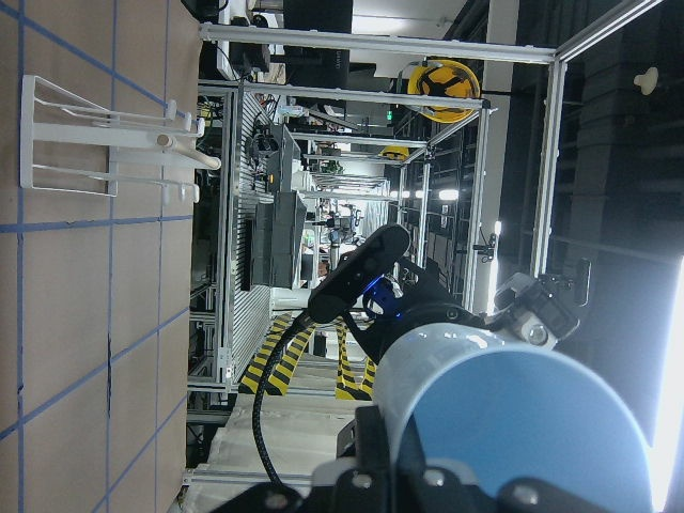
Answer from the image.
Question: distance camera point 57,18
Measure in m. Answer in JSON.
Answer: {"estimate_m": 0.626}

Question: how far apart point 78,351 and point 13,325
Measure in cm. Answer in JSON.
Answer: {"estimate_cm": 16.8}

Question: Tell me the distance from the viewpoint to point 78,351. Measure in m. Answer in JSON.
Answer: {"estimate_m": 0.739}

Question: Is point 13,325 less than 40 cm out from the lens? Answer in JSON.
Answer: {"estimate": false}

